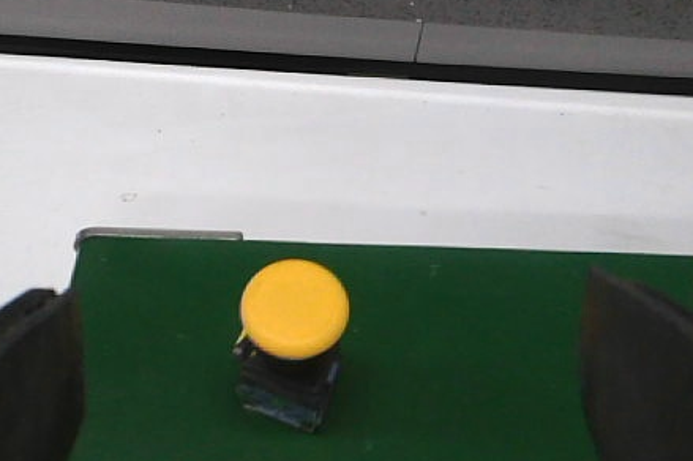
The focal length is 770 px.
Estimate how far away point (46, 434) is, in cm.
9.1
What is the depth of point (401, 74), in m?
0.559
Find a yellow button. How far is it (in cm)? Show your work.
Pixel: (294, 302)
Edge pixels: (240, 309), (348, 309)
Size in pixels = 348 - 240 = 108 px
True size ≈ 3.7 cm
Distance = focal length * true size / size in pixels = 770 * 3.7 / 108 = 26.4 cm
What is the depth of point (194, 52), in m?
0.552
